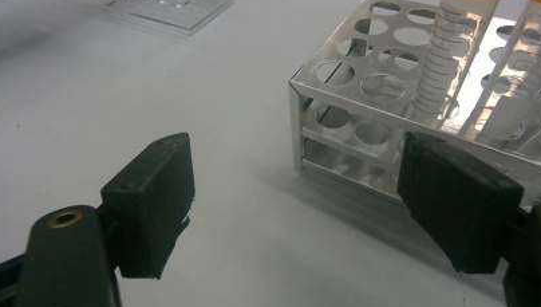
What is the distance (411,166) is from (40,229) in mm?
99

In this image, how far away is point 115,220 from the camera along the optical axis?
6.9cm

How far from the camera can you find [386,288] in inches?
5.80

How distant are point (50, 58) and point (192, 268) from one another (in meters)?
0.294

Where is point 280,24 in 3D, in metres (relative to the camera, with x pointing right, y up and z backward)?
(0.011, 0.139, -0.313)

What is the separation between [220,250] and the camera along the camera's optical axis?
16.9cm

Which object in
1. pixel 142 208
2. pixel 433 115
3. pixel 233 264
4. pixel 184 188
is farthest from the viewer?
pixel 233 264

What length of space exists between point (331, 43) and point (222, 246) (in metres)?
0.129

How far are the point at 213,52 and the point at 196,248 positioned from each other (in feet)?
0.650

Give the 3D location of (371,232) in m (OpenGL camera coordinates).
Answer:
(0.058, -0.046, -0.167)

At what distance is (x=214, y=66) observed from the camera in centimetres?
27.8

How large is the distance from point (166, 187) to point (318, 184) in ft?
0.409

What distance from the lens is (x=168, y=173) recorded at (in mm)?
82

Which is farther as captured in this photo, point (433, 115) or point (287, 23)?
point (287, 23)

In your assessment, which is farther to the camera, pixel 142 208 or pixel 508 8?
pixel 508 8

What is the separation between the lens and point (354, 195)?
0.183 m

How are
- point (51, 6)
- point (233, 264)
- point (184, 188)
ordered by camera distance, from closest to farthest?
point (184, 188) < point (233, 264) < point (51, 6)

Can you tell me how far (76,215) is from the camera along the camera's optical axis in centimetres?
6.7

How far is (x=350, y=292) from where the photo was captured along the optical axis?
14.8 cm

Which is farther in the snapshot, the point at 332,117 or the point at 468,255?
the point at 332,117

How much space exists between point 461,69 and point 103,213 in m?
0.125

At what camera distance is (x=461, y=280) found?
14.7 centimetres

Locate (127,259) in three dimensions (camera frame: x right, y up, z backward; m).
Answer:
(-0.035, -0.026, -0.071)
